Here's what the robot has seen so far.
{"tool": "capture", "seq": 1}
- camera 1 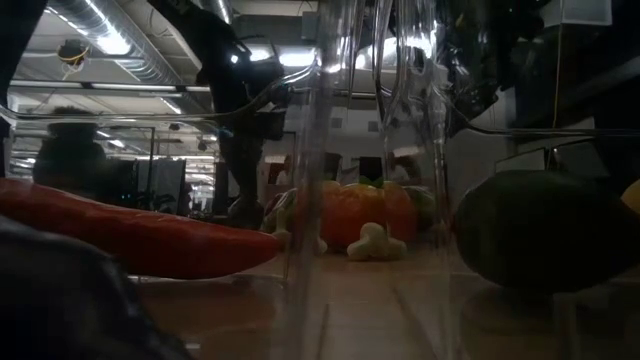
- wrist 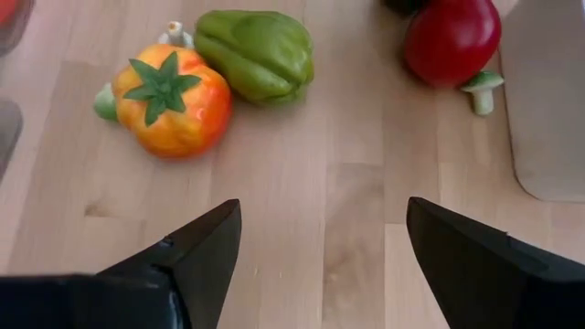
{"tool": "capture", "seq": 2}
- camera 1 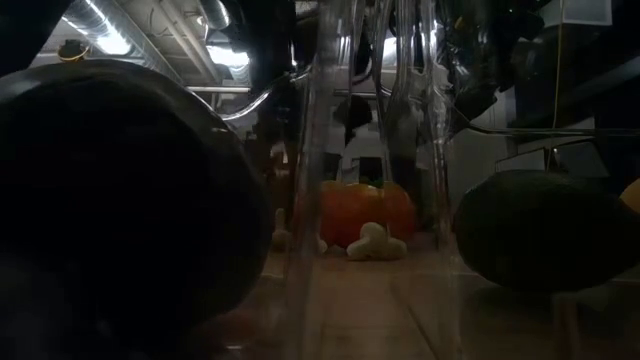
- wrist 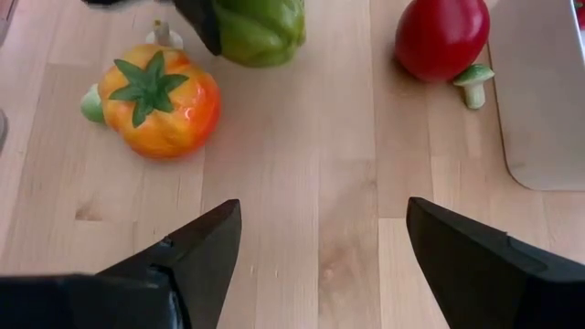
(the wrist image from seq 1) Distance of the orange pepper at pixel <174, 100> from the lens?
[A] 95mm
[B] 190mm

[B]

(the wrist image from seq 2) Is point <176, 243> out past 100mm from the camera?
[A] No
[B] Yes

[A]

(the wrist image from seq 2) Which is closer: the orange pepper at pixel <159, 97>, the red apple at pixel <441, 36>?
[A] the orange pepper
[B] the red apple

[A]

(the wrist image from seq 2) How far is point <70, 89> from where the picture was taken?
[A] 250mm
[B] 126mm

[A]

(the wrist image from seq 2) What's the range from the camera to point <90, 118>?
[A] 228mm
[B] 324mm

[A]

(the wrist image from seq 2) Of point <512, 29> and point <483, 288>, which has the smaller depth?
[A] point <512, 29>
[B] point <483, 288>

[B]

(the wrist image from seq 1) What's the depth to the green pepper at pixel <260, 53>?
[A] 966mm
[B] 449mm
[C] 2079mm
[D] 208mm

[D]

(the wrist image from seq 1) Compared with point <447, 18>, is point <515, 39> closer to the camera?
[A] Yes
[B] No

[B]

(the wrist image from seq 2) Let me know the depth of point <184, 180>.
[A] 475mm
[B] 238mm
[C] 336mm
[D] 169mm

[B]

